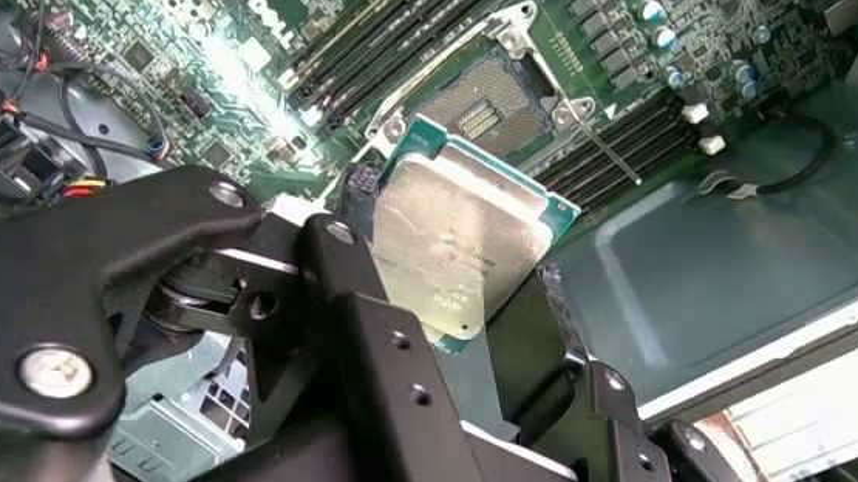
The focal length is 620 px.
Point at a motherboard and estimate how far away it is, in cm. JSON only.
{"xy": [283, 71], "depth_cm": 30.4}
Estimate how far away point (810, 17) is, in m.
0.277
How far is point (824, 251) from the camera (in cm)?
23.9
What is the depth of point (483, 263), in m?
0.152
